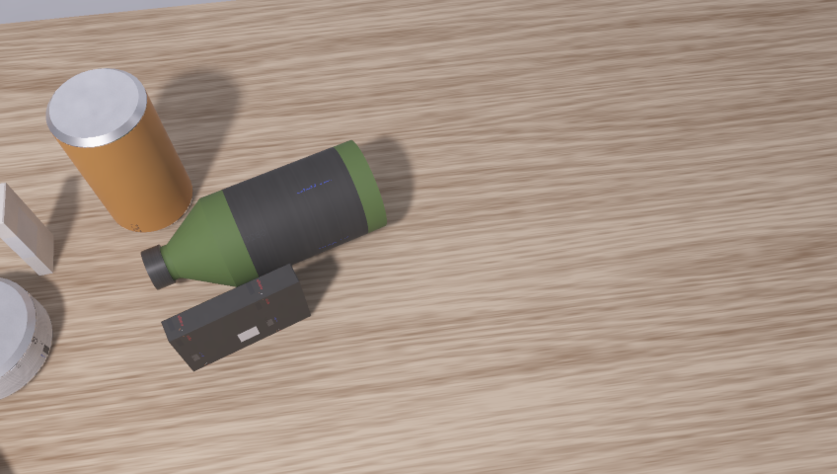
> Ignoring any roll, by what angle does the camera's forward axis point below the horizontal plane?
61°.
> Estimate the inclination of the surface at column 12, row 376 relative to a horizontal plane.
90°.
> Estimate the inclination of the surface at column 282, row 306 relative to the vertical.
0°.
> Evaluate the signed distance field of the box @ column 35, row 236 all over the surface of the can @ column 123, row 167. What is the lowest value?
2 in.
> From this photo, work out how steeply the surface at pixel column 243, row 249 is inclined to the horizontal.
49°.
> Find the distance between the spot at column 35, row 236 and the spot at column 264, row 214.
7 in.
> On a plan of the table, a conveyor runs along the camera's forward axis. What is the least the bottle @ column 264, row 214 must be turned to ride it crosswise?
26°.
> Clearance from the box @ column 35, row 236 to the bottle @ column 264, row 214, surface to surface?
3 in.
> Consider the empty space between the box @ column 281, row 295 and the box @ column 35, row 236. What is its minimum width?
5 in.
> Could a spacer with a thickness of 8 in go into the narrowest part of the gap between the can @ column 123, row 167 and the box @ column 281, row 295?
No.
